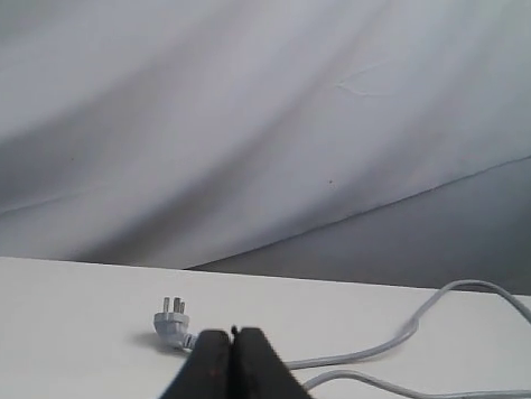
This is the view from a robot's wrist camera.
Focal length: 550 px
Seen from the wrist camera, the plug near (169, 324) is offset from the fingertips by 5.6 cm left.
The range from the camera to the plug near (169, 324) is 53.1 cm.
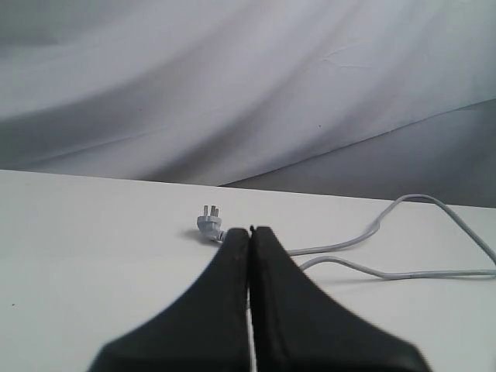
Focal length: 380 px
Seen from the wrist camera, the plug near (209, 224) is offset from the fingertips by 5.3 cm left.
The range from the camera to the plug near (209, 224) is 52.9 cm.
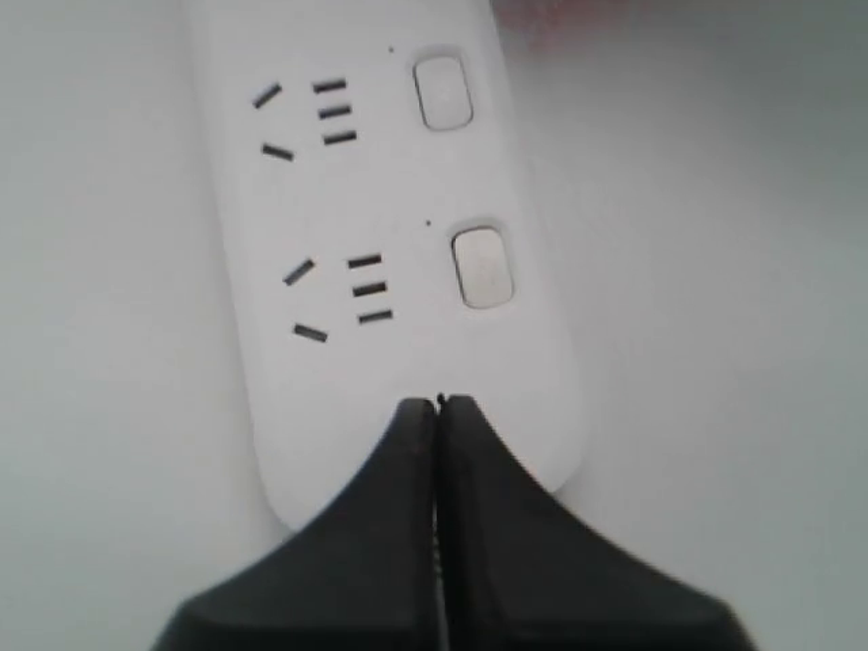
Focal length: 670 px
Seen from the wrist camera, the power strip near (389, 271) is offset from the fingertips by 1.1 cm left.
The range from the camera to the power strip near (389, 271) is 14.4 cm.
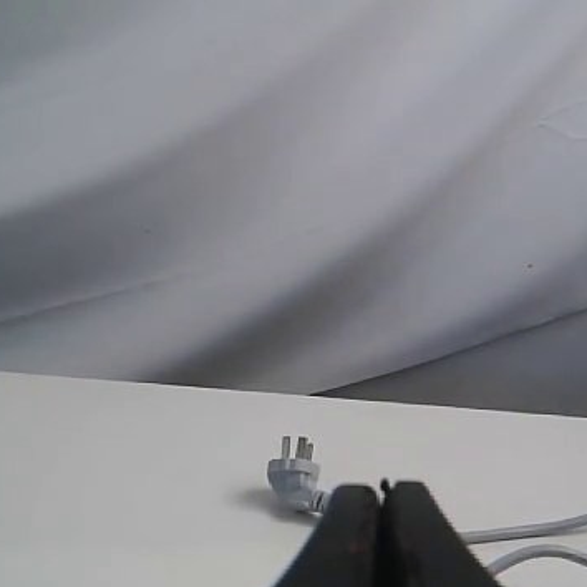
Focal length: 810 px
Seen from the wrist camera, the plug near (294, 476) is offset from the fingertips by 5.3 cm left.
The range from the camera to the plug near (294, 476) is 53.0 cm.
